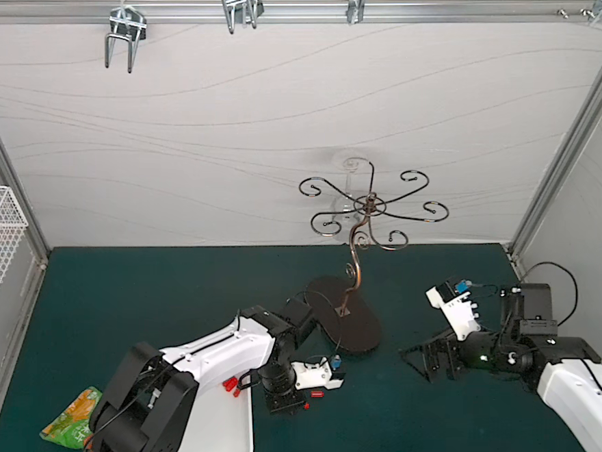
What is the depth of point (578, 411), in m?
0.54
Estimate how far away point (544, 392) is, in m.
0.59
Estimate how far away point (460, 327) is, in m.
0.76
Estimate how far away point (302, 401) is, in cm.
83.4
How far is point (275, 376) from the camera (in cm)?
80.7
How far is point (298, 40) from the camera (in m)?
0.89
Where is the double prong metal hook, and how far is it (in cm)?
(128, 22), 79.4 cm
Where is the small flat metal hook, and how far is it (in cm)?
(356, 8), 79.5 cm
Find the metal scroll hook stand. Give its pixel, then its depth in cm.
(338, 304), 108.6 cm
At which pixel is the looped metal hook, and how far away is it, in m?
(244, 3), 0.779 m
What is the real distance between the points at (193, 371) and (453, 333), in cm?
41.7
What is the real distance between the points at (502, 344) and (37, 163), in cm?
96.3
